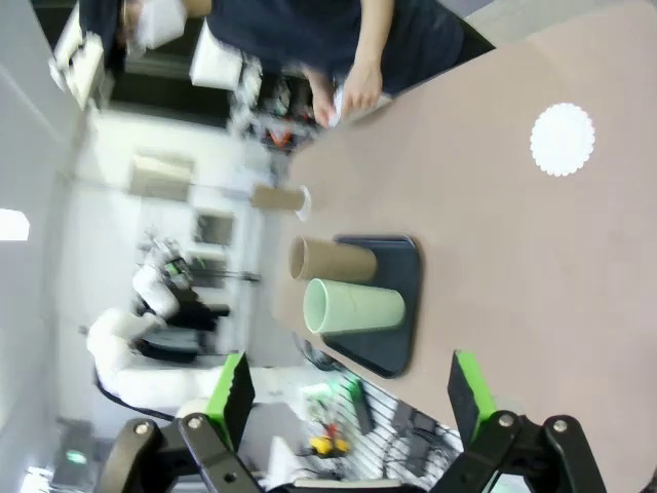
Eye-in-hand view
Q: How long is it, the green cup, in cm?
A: 17.7 centimetres.
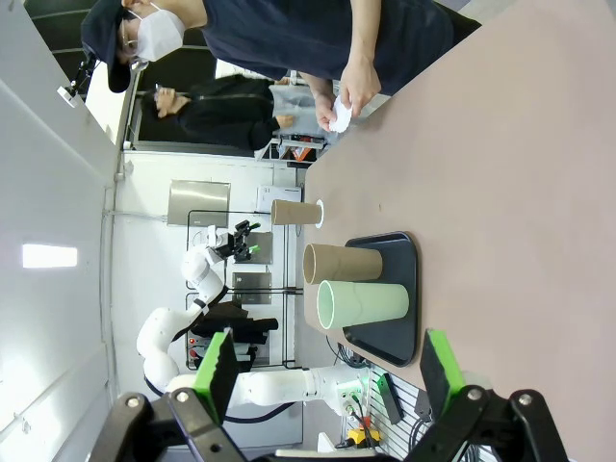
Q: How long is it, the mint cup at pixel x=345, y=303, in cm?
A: 17.3 centimetres.
